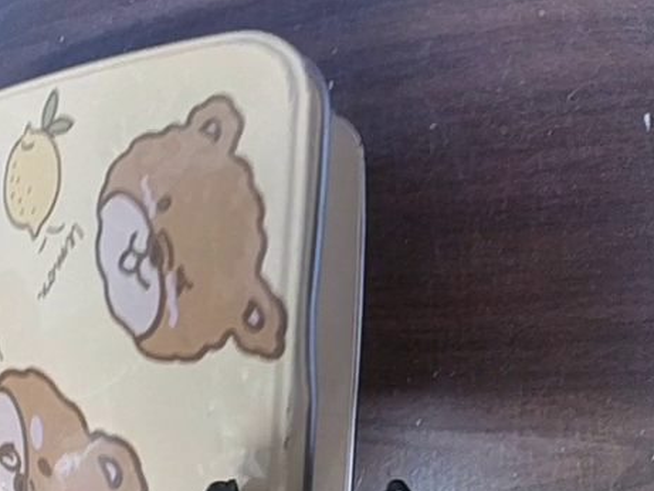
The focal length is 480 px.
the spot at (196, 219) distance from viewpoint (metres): 0.104
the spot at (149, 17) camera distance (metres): 0.184
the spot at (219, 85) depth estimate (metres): 0.106
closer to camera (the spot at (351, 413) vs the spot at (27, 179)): spot at (27, 179)
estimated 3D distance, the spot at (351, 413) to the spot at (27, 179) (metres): 0.124
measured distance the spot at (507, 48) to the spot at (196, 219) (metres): 0.112
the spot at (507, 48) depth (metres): 0.142
